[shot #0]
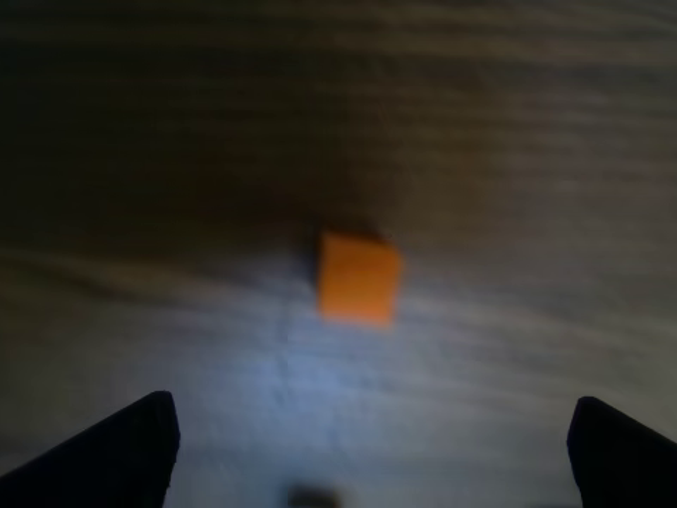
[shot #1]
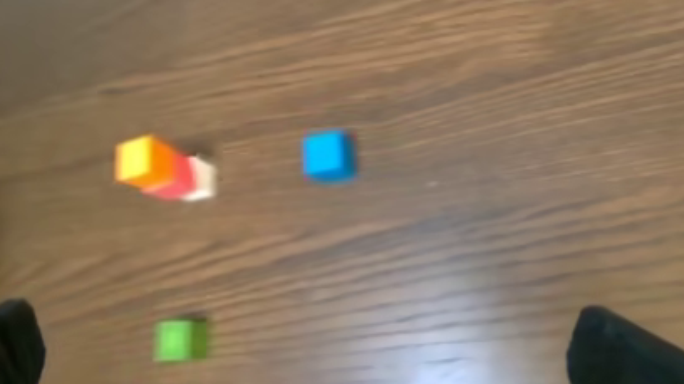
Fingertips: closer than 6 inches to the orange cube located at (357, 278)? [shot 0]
yes

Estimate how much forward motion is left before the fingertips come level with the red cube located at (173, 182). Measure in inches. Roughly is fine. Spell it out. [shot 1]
ten inches

